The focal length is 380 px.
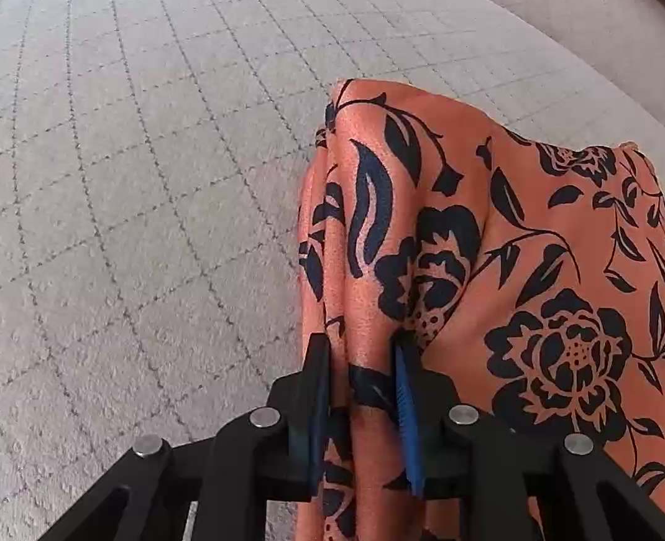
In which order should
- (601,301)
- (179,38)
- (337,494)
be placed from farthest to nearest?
(179,38) > (601,301) > (337,494)

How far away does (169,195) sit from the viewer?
18.0cm

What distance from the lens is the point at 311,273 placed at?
0.142 metres

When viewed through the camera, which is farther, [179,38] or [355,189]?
[179,38]

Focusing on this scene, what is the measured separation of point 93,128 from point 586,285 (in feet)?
0.941

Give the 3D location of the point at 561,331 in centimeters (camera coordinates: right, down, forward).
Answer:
(10.2, 3.0, 15.0)

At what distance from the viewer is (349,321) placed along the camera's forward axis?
0.384 feet

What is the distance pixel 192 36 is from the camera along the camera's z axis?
0.768 feet

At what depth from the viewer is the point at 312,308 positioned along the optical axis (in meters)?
0.142

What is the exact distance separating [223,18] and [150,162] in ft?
0.528

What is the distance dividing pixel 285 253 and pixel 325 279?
6.3 centimetres

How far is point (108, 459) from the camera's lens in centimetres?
12.5

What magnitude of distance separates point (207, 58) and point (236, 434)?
24.5cm

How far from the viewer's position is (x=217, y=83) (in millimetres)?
219

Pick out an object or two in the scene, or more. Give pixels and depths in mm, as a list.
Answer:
- quilted bed (107, 143): 182 mm
- orange floral garment (513, 291): 150 mm

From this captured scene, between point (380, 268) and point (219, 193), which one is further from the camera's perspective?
point (219, 193)

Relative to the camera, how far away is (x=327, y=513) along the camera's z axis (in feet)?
0.351

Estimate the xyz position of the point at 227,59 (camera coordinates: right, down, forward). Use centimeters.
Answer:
(-7.5, -14.5, 23.1)
